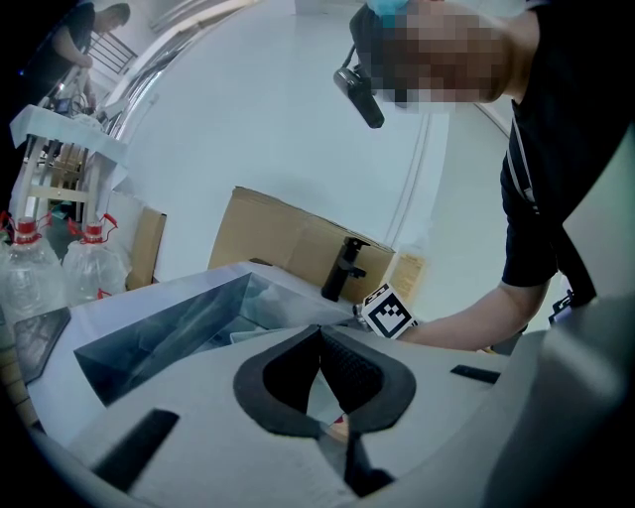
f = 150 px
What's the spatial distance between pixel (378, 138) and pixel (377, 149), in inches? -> ~2.1 inches
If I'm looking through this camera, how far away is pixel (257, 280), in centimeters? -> 34.7 centimeters, roughly.
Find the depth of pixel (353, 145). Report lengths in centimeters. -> I'd estimate 47.8 centimeters.
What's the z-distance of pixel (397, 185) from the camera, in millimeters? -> Roughly 483 millimeters from the viewpoint.
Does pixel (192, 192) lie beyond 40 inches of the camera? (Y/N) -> N
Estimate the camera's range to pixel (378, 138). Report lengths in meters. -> About 0.473 meters from the camera.
